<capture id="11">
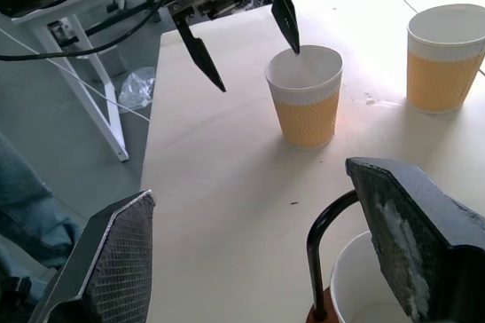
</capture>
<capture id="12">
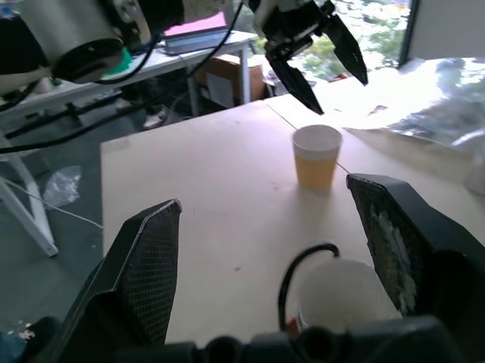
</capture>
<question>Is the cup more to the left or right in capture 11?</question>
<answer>right</answer>
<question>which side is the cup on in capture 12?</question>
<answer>right</answer>
